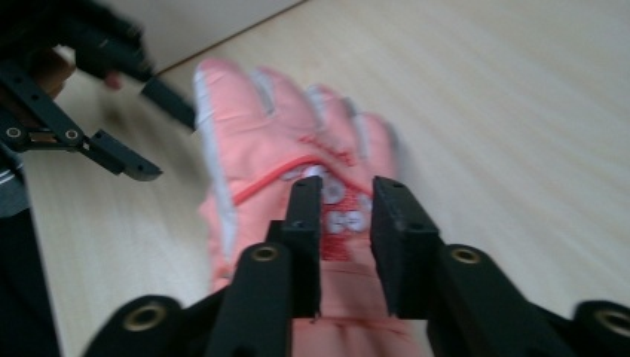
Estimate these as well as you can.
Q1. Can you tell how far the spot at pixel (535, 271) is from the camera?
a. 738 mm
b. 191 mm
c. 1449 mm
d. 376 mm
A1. b

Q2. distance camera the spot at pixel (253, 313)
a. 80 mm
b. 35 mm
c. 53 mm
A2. c

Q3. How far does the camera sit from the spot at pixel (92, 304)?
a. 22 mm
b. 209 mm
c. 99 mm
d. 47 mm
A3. b

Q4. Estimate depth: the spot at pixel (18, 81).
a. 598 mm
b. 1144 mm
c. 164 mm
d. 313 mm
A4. c

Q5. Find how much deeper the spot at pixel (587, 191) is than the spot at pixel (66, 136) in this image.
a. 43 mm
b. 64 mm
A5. a

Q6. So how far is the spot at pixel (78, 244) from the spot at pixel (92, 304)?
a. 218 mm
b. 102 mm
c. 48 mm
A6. c

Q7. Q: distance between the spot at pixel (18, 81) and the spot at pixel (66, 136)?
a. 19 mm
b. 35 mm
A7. b

